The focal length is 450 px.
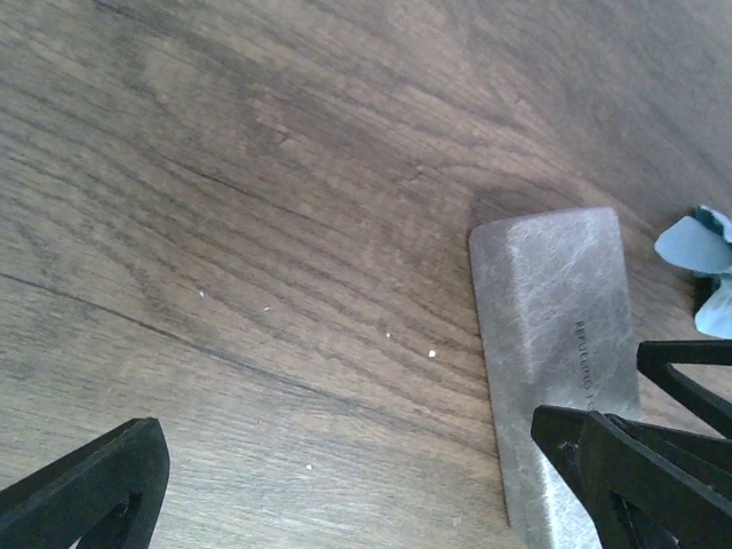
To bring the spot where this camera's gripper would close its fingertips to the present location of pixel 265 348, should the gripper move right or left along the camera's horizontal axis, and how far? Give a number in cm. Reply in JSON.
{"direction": "left", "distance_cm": 4.2}

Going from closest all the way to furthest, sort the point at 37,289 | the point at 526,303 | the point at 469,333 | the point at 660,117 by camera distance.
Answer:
the point at 37,289
the point at 526,303
the point at 469,333
the point at 660,117

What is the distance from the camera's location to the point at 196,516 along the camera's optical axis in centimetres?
16.7

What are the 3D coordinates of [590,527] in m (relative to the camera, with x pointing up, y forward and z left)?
(-0.114, 0.202, -0.101)

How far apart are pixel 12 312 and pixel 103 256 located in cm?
3.2

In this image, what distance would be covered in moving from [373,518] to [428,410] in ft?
0.173

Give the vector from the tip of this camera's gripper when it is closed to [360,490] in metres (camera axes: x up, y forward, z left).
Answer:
(-0.057, 0.098, 0.005)

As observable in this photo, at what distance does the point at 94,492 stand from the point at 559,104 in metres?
0.256

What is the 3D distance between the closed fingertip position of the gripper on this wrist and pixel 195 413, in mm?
99

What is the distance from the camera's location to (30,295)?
0.146m

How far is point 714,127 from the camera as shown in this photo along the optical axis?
29.3 centimetres

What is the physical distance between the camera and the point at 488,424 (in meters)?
0.221

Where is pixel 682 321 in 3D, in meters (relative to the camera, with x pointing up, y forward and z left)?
(-0.028, 0.281, -0.197)

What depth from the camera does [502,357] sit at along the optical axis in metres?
0.201

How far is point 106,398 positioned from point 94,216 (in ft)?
0.208

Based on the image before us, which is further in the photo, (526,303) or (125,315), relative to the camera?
(526,303)

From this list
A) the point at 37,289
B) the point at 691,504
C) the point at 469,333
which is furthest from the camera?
the point at 469,333

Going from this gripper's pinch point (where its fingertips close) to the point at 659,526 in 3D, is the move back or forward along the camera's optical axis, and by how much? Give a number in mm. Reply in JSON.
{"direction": "back", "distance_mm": 19}

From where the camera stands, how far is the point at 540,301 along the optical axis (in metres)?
0.189

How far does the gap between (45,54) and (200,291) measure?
0.093 meters

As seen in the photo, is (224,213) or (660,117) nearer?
(224,213)

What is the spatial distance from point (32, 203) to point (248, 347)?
8.7 cm

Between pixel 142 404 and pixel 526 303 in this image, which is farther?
pixel 526 303

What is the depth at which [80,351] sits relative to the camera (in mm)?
152

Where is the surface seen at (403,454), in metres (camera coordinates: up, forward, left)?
(-0.080, 0.202, -0.015)

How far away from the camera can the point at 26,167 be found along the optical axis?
0.145m

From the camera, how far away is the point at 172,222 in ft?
0.535
